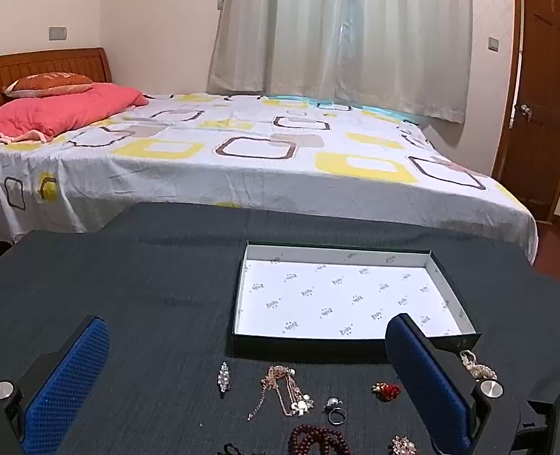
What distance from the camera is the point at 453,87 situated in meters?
1.803

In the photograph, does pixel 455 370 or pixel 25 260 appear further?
pixel 25 260

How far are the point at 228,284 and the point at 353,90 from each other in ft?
5.777

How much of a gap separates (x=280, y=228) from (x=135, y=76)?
196.6 cm

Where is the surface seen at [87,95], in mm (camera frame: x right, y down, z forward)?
(-881, -616, 1281)

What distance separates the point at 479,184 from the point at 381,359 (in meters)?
0.706

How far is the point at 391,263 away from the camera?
55.4 centimetres

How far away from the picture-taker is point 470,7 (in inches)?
60.87

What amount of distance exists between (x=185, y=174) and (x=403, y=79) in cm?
162.3

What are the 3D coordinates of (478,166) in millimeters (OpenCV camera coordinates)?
(1440, -428, 2082)

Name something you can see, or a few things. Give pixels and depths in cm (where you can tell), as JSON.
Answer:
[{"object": "tangled gold chain", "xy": [286, 391]}, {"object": "ring", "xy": [336, 411]}, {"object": "small silver brooch", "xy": [224, 377], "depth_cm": 33.1}, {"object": "table", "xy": [140, 287], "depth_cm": 45.2}]

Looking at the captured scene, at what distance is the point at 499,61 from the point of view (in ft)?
5.640

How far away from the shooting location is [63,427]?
67 mm

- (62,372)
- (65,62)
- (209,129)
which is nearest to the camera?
(62,372)

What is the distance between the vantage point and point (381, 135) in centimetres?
129.0

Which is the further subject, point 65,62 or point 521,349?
point 65,62

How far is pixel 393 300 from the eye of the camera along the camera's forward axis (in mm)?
478

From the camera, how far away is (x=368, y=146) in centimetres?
104.8
